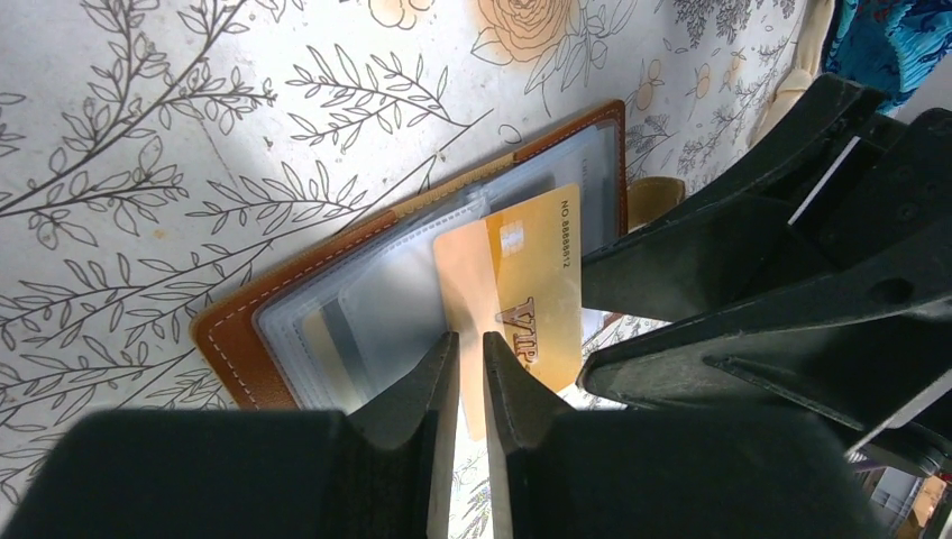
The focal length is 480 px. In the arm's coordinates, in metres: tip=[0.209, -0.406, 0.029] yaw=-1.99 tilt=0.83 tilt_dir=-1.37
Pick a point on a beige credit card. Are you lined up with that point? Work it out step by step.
Beige credit card: pixel (506, 257)
Where the gripper would land if lowered straight down: (463, 330)
Offset right in the image ≈ 0.015 m
Offset up in the image ≈ 0.022 m
Image right, in the arm's axes = (cos(yaw), sin(yaw)) = (cos(-1.99), sin(-1.99)) = (-0.407, -0.913)
Image up, in the arm's axes = (-sin(yaw), cos(yaw)) = (0.913, -0.407)
Move = offset right × image right + offset up × image up = 0.015 × (-0.407, -0.913) + 0.022 × (0.913, -0.407) = (0.014, -0.023) m
Target = tip + move = (0.209, -0.406) + (0.014, -0.023) = (0.223, -0.429) m
Length of the move = √(0.014² + (-0.023)²) = 0.027 m
Lined up (within 0.02 m)? 0.027 ≥ 0.02, so no
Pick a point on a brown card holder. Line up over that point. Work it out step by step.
Brown card holder: pixel (229, 343)
Where the gripper would land if lowered straight down: (463, 330)
Offset right in the image ≈ -0.064 m
Offset up in the image ≈ 0.018 m (measured parallel to the ground, though from here the point appears below the landing spot)
Image right, in the arm's axes = (cos(yaw), sin(yaw)) = (cos(-1.99), sin(-1.99)) = (-0.407, -0.913)
Image up, in the arm's axes = (-sin(yaw), cos(yaw)) = (0.913, -0.407)
Move = offset right × image right + offset up × image up = -0.064 × (-0.407, -0.913) + 0.018 × (0.913, -0.407) = (0.042, 0.051) m
Target = tip + move = (0.209, -0.406) + (0.042, 0.051) = (0.251, -0.355) m
Length of the move = √(0.042² + 0.051²) = 0.066 m
Lined up to begin with (within 0.02 m)? 0.066 ≥ 0.02, so no
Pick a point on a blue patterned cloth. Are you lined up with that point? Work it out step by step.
Blue patterned cloth: pixel (890, 44)
Where the gripper would land if lowered straight down: (463, 330)
Offset right in the image ≈ 0.296 m
Offset up in the image ≈ 0.086 m
Image right, in the arm's axes = (cos(yaw), sin(yaw)) = (cos(-1.99), sin(-1.99)) = (-0.407, -0.913)
Image up, in the arm's axes = (-sin(yaw), cos(yaw)) = (0.913, -0.407)
Move = offset right × image right + offset up × image up = 0.296 × (-0.407, -0.913) + 0.086 × (0.913, -0.407) = (-0.042, -0.305) m
Target = tip + move = (0.209, -0.406) + (-0.042, -0.305) = (0.167, -0.711) m
Length of the move = √((-0.042)² + (-0.305)²) = 0.308 m
Lined up (within 0.02 m)? 0.308 ≥ 0.02, so no
